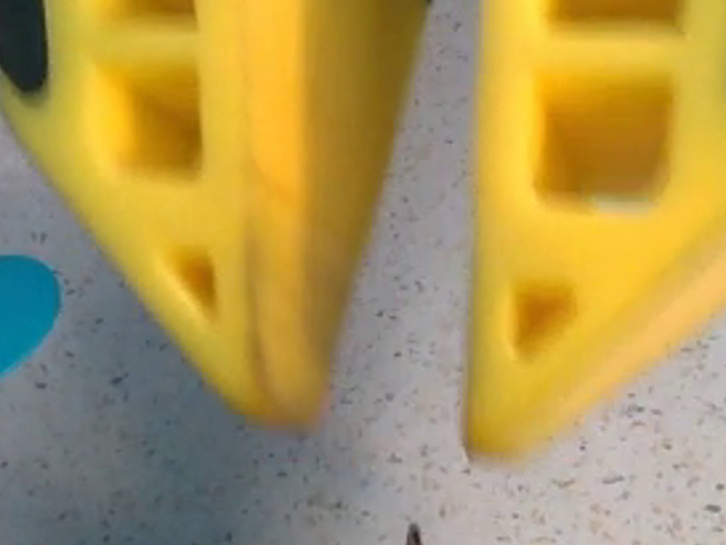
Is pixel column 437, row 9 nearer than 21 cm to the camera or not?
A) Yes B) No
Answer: B
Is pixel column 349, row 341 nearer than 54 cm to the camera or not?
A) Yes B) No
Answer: A
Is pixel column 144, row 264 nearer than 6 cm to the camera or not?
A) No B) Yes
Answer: A
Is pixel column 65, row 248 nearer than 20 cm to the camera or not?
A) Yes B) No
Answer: B
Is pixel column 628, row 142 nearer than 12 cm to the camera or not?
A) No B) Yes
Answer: B
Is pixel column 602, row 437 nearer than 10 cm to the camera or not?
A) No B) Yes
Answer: A
